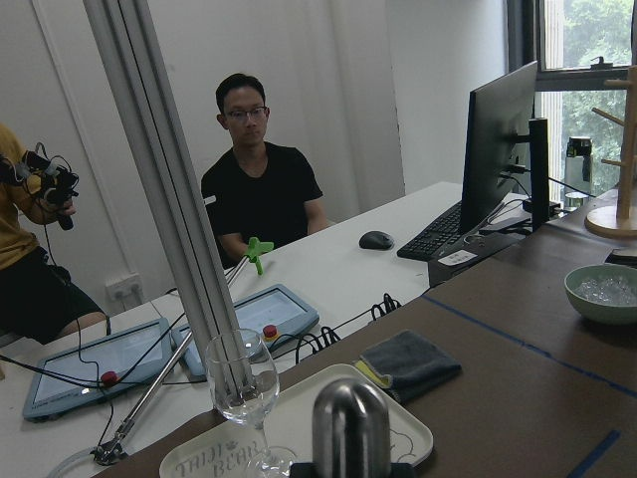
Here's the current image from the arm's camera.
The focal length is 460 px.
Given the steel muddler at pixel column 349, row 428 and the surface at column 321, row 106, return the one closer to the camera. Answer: The steel muddler at pixel column 349, row 428, it seems.
